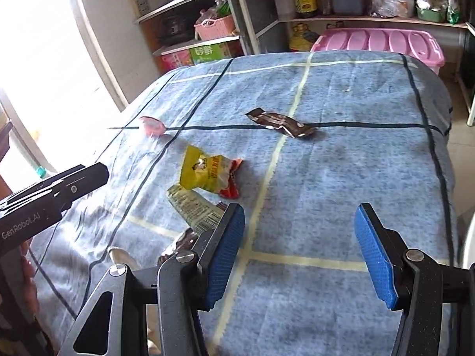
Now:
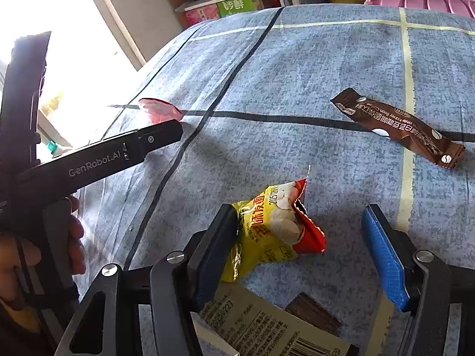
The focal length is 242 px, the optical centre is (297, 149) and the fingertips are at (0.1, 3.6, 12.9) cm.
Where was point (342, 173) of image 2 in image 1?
[246, 148]
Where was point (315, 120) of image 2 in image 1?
[239, 126]
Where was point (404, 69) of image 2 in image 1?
[296, 94]
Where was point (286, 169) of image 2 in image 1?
[220, 149]
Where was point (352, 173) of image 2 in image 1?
[252, 147]
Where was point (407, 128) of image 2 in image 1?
[282, 123]
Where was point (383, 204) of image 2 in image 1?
[264, 158]
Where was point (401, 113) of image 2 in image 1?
[282, 116]
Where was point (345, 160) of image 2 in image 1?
[249, 143]
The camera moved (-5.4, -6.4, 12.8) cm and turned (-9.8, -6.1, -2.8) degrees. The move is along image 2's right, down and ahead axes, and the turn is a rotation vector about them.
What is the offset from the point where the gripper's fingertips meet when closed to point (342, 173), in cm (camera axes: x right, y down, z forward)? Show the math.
Match in image 1: (246, 148)
Lens distortion: small
With the camera's turn undone = (246, 148) rotated by (9.8, 6.1, 2.8) degrees = (273, 105)
Parallax in x = 273 - 342 = -69 px
Pixels from centre = 273 - 297 = -24 px
Depth = (focal length * move right - pixels from centre * move ahead) / parallax = (242 * (-5.4) - (-24) * 12.8) / (-69) = (-1306.8 - (-307.2)) / (-69) = -999.6 / (-69) = 14.5 cm
Right of the camera = (x - centre x) * depth / focal length = (342 - 297) * 14.5 / 242 = 2.7 cm
Down from the camera = (y - centre y) * depth / focal length = (173 - 149) * 14.5 / 242 = 1.4 cm
From the fingertips = (right, down, depth) - fingertips = (2.7, 1.4, 14.5) - (0.1, 3.6, 12.9) = (2.6, -2.2, 1.6) cm
Between the fingers? no
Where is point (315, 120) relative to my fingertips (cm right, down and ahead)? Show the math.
Match in image 1: (239, 126)
Lens distortion: too large to triangulate
Depth by eye ≈ 17.1 cm
Right of the camera = (x - centre x) * depth / focal length = (315 - 297) * 17.1 / 242 = 1.3 cm
Down from the camera = (y - centre y) * depth / focal length = (120 - 149) * 17.1 / 242 = -2.0 cm
From the fingertips = (right, down, depth) - fingertips = (1.3, -2.0, 17.1) - (0.1, 3.6, 12.9) = (1.2, -5.6, 4.2) cm
Between the fingers? no
